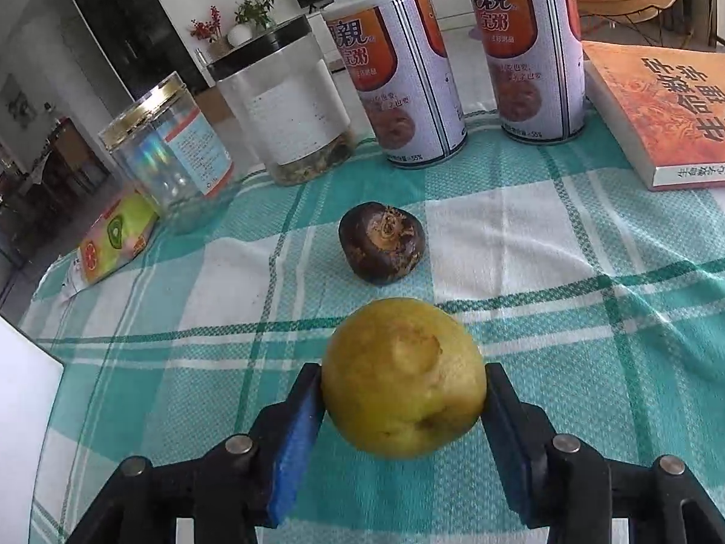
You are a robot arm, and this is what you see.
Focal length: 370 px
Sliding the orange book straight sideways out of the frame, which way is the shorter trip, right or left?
Right
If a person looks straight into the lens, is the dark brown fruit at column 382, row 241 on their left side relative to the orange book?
No
